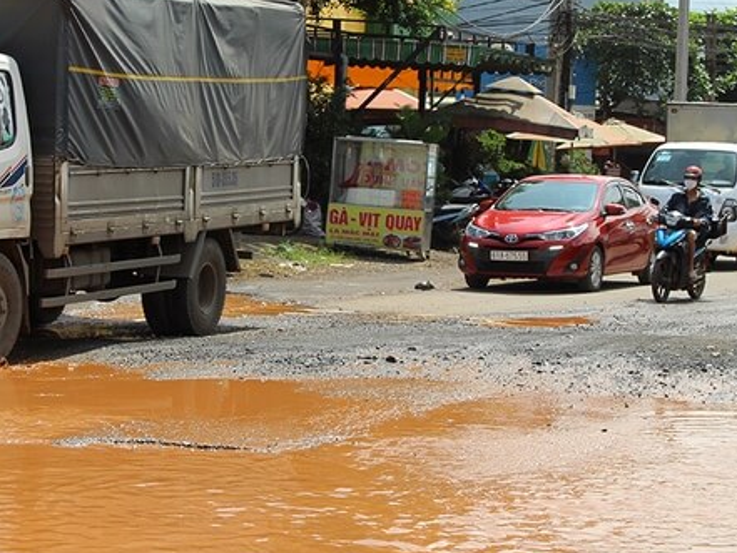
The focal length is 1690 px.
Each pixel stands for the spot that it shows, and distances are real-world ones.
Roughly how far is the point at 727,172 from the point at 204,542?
2208cm

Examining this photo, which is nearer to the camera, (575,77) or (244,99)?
(244,99)

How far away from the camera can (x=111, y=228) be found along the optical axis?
14004 millimetres

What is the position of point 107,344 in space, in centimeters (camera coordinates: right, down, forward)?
(-226, 60, 1459)

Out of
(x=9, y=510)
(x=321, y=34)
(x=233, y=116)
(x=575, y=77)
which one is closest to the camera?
(x=9, y=510)

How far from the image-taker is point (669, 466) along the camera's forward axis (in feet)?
31.4

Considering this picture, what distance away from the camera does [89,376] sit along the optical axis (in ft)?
40.6

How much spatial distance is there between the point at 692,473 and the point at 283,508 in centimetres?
253

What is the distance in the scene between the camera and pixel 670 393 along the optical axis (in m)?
12.4

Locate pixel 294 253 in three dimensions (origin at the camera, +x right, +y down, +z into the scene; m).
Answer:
(-1.13, -0.36, 25.95)

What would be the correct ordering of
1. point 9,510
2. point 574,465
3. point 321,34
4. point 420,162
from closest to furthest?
point 9,510 → point 574,465 → point 420,162 → point 321,34

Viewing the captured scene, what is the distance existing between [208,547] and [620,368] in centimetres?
664

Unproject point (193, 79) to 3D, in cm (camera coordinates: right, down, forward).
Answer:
(-163, -183, 1558)

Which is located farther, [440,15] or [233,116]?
[440,15]

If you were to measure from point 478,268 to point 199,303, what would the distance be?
6.68 metres

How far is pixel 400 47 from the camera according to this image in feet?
116

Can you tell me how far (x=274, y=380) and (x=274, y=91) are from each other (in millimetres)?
5764

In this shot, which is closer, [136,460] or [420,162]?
[136,460]

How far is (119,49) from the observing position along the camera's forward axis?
1413 centimetres

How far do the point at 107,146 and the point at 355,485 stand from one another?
232 inches

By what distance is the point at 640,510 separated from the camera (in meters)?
8.41

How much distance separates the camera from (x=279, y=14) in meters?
17.5

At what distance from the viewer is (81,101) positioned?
1343 cm
